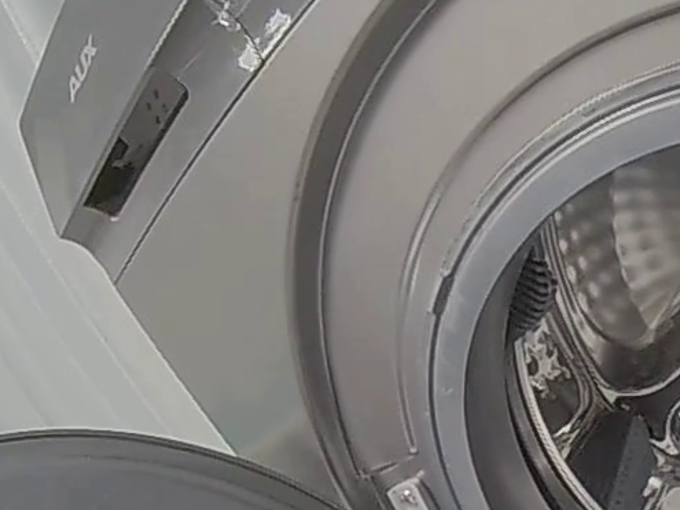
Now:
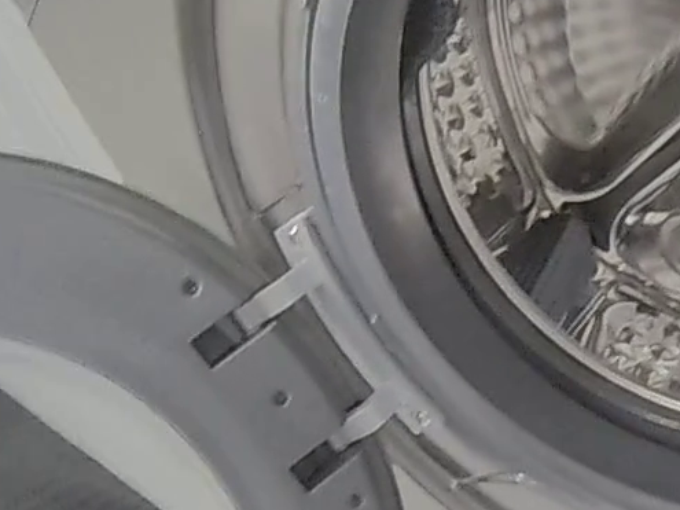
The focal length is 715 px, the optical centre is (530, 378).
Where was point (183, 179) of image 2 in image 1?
[293, 448]
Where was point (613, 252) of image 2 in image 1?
[669, 441]
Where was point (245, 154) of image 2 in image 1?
[355, 425]
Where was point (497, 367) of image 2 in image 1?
out of view
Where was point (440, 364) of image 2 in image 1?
out of view
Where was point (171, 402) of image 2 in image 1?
out of view
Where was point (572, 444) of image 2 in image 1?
out of view
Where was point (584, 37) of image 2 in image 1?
[632, 254]
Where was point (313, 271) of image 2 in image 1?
out of view
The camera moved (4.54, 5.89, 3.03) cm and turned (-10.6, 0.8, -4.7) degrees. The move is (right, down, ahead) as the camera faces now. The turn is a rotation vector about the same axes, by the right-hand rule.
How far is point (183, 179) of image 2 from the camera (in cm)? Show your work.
Match in image 1: (293, 448)
Lens distortion: too large to triangulate
Depth: about 34.8 cm
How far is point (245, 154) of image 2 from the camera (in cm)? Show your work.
Match in image 1: (355, 425)
Lens distortion: too large to triangulate
Depth: about 32.7 cm
